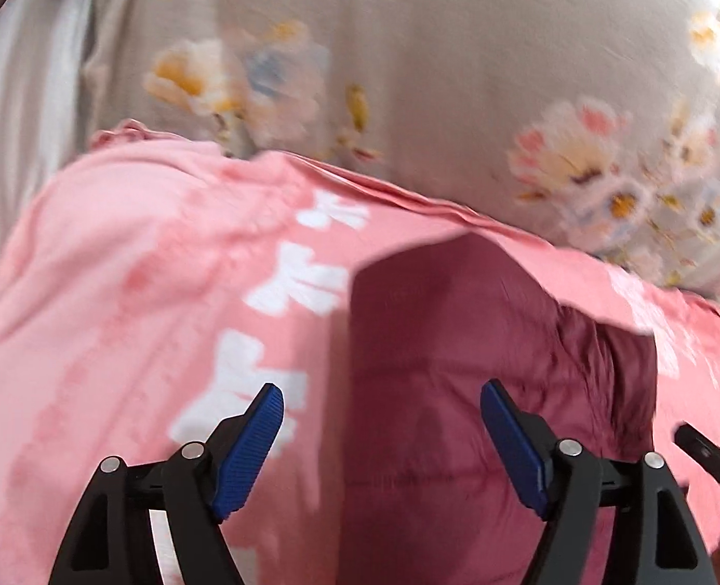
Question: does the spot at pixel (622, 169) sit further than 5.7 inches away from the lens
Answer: Yep.

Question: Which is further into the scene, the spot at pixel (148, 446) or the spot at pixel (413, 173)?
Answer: The spot at pixel (413, 173).

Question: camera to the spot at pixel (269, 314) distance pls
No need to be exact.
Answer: 12 inches.

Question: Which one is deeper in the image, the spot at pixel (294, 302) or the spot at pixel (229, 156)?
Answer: The spot at pixel (229, 156).

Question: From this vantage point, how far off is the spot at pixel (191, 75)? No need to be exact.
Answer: 13 inches.

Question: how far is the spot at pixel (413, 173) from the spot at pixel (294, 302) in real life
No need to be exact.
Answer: 11 inches.

